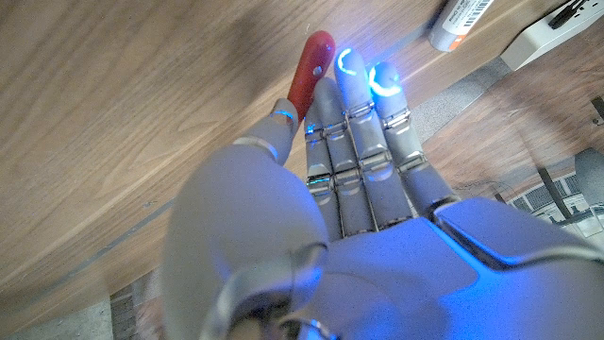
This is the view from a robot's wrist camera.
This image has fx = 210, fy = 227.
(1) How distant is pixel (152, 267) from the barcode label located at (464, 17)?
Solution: 84.5 centimeters
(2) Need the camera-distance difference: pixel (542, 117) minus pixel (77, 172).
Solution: 27.5 centimeters
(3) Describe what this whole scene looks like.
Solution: A grey robotic hand with jointed fingers reaches over a light wooden surface, with blue light glowing on its fingertips and palm. A red, rounded object is by the thumb and fingers, and a tube with a barcode label and a white power strip are near the top right. Part of a floor and some blurry items show at the right edge.
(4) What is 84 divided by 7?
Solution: It is 12.
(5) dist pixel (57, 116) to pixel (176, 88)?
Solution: 7.7 centimeters
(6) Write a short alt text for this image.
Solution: A grey robotic hand lit with blue light above a wooden surface.
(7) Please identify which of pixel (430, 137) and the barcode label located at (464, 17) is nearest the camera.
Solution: the barcode label located at (464, 17)
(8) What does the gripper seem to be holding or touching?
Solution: It seems to be holding a red, rounded object, possibly a handle, between its thumb and fingers.
